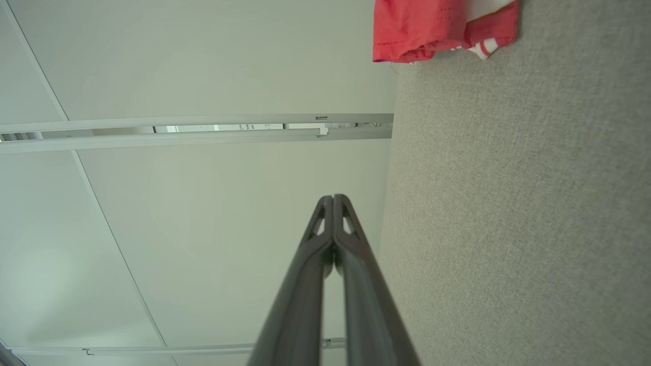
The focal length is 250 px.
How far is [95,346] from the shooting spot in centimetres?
99.9

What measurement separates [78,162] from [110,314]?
62.5cm

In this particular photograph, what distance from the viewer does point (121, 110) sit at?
2.183 feet

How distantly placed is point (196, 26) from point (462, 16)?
65.3cm

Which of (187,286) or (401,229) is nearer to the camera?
(401,229)

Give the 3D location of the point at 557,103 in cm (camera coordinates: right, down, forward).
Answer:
(13.2, -4.3, 13.6)

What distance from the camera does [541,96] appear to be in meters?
0.145

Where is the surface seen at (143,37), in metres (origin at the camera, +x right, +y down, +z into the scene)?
(-0.441, -0.349, 0.596)

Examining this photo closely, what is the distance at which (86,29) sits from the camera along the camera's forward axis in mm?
576

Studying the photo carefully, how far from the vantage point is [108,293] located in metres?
0.870

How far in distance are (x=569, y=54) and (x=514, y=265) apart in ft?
0.437

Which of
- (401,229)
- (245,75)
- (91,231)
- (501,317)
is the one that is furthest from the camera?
(91,231)

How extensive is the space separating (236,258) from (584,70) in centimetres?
93.5

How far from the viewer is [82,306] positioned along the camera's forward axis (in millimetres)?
897

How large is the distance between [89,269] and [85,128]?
0.501 metres

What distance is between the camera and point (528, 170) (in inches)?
6.16

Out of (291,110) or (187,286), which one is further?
(187,286)

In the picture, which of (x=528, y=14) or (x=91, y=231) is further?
(x=91, y=231)

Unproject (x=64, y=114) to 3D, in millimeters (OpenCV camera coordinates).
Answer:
(-702, -178, 647)

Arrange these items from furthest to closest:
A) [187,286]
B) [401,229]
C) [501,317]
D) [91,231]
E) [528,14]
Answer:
[187,286]
[91,231]
[401,229]
[501,317]
[528,14]

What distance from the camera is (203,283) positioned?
902 mm

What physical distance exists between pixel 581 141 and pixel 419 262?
0.745 feet

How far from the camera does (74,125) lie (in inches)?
25.67
